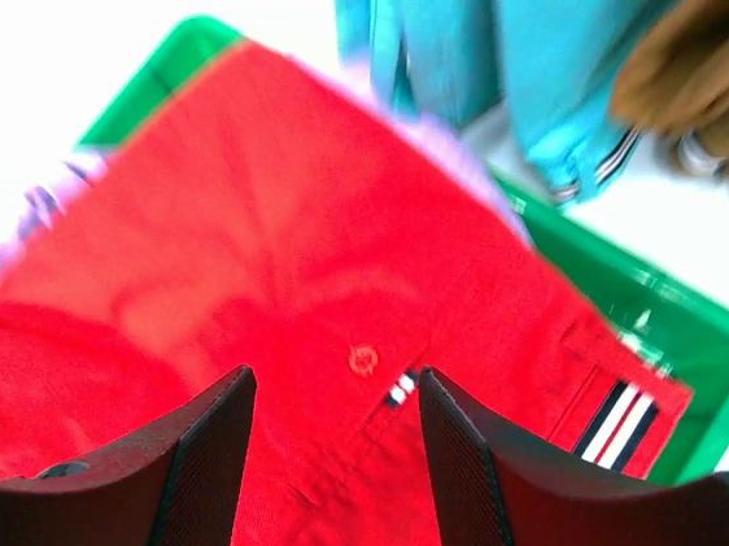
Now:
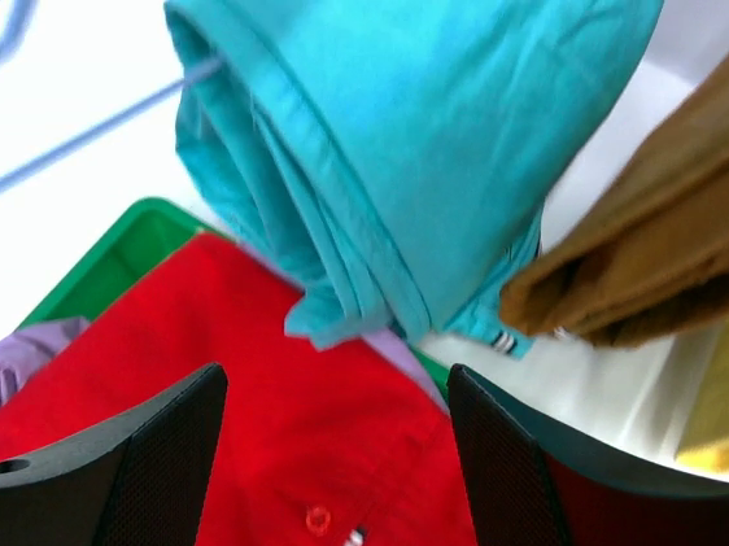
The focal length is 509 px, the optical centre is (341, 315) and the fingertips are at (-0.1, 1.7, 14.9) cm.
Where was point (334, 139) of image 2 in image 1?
out of view
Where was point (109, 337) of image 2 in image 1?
[143, 162]
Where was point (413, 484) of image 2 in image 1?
[479, 324]
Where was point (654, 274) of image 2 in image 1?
out of view
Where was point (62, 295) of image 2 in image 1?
[110, 119]
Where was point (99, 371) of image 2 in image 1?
[132, 196]
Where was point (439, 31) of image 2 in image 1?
out of view
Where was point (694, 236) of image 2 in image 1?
out of view
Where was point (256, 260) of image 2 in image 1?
[303, 70]
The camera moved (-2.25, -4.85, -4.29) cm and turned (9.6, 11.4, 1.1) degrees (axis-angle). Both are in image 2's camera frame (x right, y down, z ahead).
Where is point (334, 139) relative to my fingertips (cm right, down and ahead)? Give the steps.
Match in image 1: out of view, so can't triangulate
Depth ~ 20.1 cm
Right of the camera = (x - centre x) * depth / focal length = (334 - 341) * 20.1 / 509 = -0.3 cm
Down from the camera = (y - centre y) * depth / focal length = (139 - 315) * 20.1 / 509 = -7.0 cm
Offset = (right, down, depth) - fingertips = (-0.3, -7.0, 20.1) - (-0.1, 1.7, 14.9) = (-0.2, -8.7, 5.2) cm
Between the fingers? no
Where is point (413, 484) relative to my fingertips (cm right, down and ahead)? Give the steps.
Match in image 1: (479, 324)
Lens distortion: small
With the camera's turn undone = (479, 324) rotated by (-9.6, -11.4, -1.1) degrees = (377, 407)
Shift in y = 407 - 484 = -77 px
Pixels from centre = 407 - 315 = 92 px
Depth = (focal length * move down - pixels from centre * move ahead) / shift = (509 * (-4.85) - 92 * (-4.29)) / (-77) = (-2468.65 - (-394.68)) / (-77) = -2073.97 / (-77) = 26.9 cm
Right of the camera = (x - centre x) * depth / focal length = (413 - 341) * 26.9 / 509 = 3.8 cm
Down from the camera = (y - centre y) * depth / focal length = (484 - 315) * 26.9 / 509 = 8.9 cm
Offset = (right, down, depth) - fingertips = (3.8, 8.9, 26.9) - (-0.1, 1.7, 14.9) = (3.9, 7.2, 12.0) cm
Between the fingers? no
